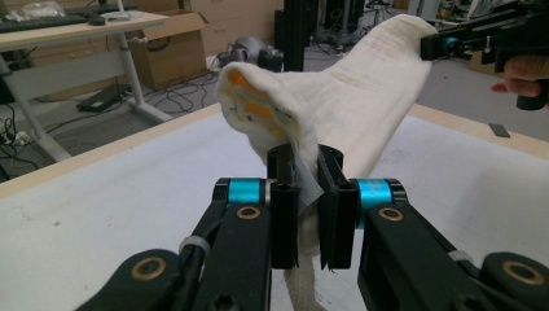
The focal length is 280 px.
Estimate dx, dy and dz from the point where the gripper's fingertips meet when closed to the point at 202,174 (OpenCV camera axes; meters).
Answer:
(-0.105, 0.017, 0.258)

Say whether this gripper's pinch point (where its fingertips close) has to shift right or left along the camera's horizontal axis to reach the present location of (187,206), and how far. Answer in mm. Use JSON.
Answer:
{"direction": "left", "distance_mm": 110}

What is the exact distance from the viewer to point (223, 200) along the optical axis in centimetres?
8.3

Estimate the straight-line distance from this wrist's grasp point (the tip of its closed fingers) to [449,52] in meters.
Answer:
0.251

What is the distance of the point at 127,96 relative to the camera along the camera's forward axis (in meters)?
2.173

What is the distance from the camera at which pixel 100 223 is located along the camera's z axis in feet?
0.993

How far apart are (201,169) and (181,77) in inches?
89.08

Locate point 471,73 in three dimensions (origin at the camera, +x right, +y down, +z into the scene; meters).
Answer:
(1.875, -0.784, 2.651)

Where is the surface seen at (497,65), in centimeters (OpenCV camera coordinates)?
(22.4, -9.1, 28.0)

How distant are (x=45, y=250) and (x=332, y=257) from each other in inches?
12.41

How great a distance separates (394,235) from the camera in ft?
0.211

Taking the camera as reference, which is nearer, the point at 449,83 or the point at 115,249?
the point at 115,249

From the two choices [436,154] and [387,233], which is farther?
[436,154]

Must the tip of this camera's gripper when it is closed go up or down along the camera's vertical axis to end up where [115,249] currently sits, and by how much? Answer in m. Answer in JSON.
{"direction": "down", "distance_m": 0.085}

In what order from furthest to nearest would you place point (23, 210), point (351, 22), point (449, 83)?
point (351, 22) > point (449, 83) > point (23, 210)

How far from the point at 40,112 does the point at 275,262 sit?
2.577 m

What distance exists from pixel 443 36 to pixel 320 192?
273 millimetres

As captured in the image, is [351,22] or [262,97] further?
[351,22]

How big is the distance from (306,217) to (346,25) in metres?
3.878

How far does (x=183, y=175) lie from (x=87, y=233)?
12.2 cm

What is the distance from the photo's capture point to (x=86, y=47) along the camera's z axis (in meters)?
2.115

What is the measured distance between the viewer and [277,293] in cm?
23.7

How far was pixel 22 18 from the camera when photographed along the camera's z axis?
1245mm

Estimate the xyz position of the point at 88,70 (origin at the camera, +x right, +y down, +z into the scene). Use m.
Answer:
(-1.081, -0.494, 1.619)

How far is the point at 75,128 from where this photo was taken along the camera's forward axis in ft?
5.914

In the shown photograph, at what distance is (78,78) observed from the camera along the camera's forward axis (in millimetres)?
1592

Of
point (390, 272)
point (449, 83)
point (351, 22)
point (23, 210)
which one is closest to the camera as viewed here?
point (390, 272)
